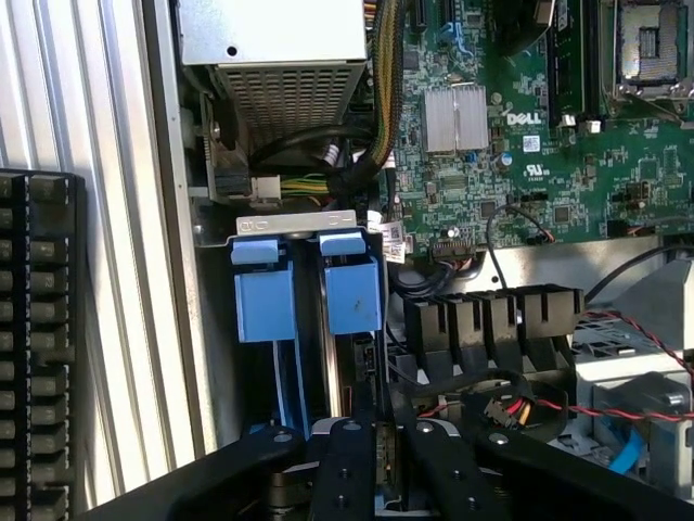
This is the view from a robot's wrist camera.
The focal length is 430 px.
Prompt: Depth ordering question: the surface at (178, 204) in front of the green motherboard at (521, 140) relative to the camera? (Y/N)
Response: Y

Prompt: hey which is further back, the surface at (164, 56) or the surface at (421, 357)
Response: the surface at (421, 357)

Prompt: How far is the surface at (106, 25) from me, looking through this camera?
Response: around 290 mm

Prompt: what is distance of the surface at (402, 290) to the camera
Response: around 297 mm

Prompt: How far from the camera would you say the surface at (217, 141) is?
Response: around 178 mm

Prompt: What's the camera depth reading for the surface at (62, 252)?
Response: around 271 mm

